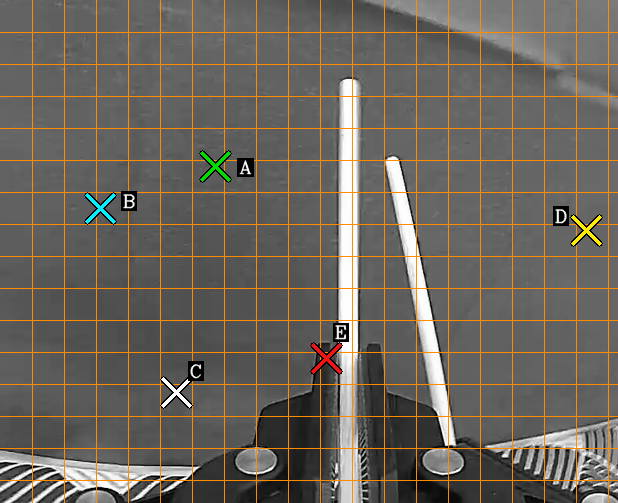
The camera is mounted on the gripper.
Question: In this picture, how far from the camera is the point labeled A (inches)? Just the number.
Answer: 8.9

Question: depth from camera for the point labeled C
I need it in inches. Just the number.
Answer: 11.5

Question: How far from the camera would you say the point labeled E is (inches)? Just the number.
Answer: 4.6

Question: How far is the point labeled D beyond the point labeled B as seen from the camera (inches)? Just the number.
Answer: 3.3

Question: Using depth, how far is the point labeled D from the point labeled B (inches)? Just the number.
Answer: 11.5

